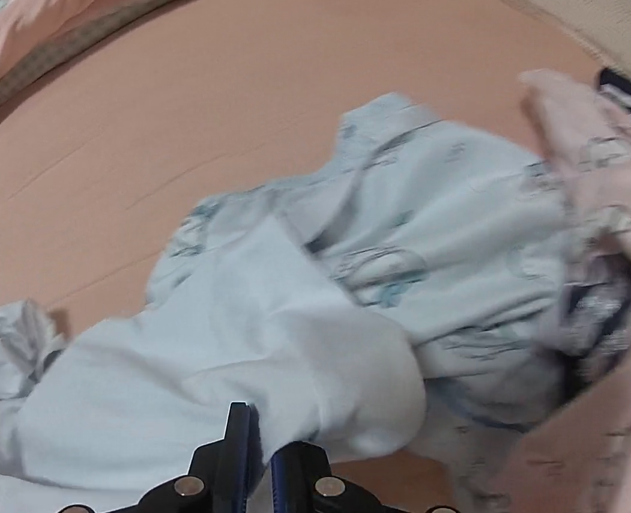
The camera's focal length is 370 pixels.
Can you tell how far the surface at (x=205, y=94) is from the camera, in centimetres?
Roughly 28.2 cm.
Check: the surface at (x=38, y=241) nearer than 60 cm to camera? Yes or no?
yes
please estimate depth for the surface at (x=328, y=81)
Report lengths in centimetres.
25.2 cm or so.
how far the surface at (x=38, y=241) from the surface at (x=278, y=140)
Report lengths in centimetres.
Roughly 22.8 cm in a straight line.
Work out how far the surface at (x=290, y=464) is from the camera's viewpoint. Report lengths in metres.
The depth is 0.082 m.
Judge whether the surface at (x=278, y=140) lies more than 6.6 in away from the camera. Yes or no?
yes
